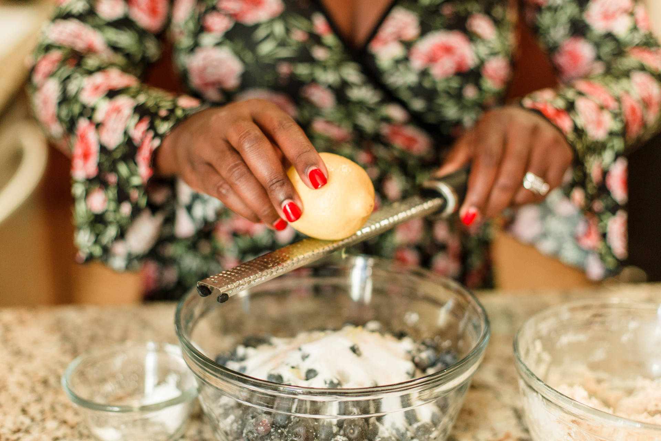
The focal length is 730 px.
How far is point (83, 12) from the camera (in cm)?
78.4
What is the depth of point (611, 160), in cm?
80.6
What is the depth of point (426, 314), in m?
0.670
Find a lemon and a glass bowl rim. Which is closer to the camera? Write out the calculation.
Lemon: pixel (335, 200), depth ≈ 53.8 cm
Glass bowl rim: pixel (354, 391), depth ≈ 48.0 cm
Depths: 48.0 < 53.8
Answer: glass bowl rim
